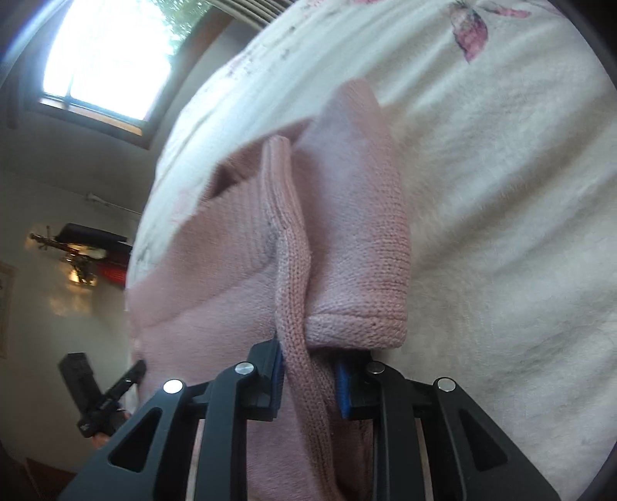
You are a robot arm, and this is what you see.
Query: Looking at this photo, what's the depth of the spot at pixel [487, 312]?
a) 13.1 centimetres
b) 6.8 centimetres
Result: b
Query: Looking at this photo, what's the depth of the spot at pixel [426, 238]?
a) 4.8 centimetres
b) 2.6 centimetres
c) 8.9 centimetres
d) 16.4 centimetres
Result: c
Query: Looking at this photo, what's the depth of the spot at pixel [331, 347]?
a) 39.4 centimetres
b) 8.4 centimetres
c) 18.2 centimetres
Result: b
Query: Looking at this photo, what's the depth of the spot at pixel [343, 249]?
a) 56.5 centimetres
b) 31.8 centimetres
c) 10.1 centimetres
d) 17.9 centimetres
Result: c
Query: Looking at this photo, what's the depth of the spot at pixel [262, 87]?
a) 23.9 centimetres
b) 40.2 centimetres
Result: a
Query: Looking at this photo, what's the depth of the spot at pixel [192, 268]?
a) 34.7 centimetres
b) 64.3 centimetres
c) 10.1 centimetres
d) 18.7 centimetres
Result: d
